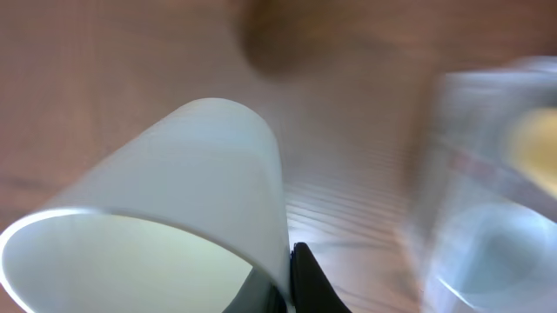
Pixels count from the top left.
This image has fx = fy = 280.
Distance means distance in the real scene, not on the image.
Q: What's the straight distance from point (137,95) over to point (335,32)?
A: about 18.9 cm
Q: is point (355,151) further away than 13 cm from cam
A: yep
Q: dist point (355,151) to point (397,146)?
A: about 4.0 cm
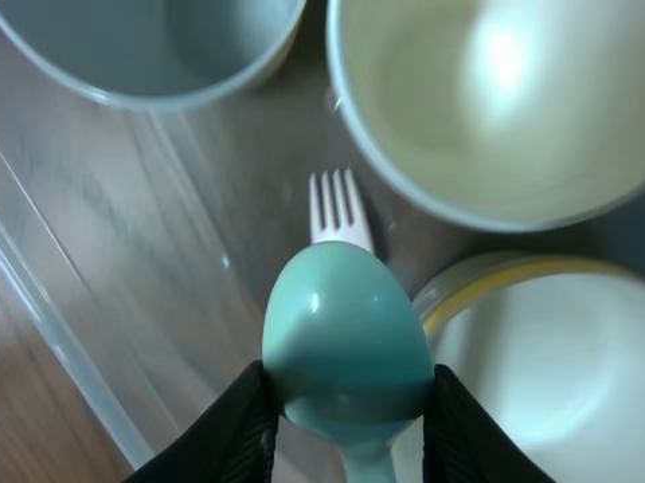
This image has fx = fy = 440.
Q: What's the straight distance from the teal spoon at (348,341) over to point (133,387)?
A: about 18.3 cm
Q: is the teal spoon at (348,341) further away than 20 cm from cam
A: nope
Q: dist the white fork at (339,208) to point (460,54)?
A: about 8.3 cm
